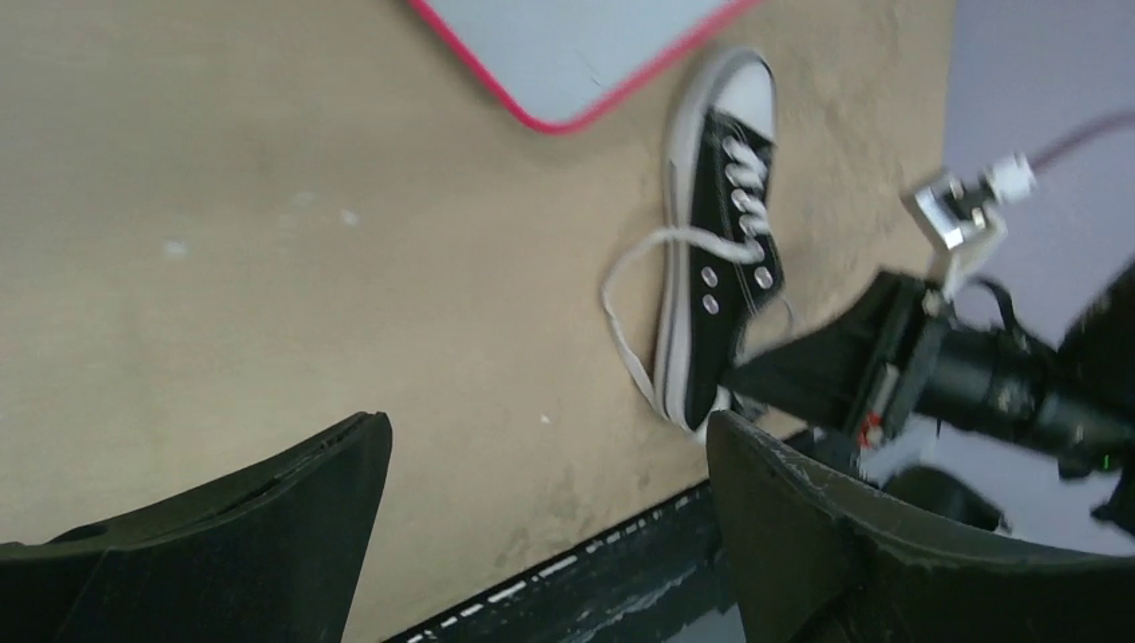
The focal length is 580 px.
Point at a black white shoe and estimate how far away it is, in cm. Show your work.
Location: (723, 261)
Edge pixels: (647, 397), (773, 91)
Size in pixels = √((773 - 647)² + (397 - 91)²) = 331 px
Real size ≈ 22.7 cm
Depth = focal length × real size / size in pixels = 580 × 22.7 / 331 = 39.8 cm
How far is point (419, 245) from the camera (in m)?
0.29
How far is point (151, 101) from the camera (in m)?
0.22
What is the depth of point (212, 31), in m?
0.23
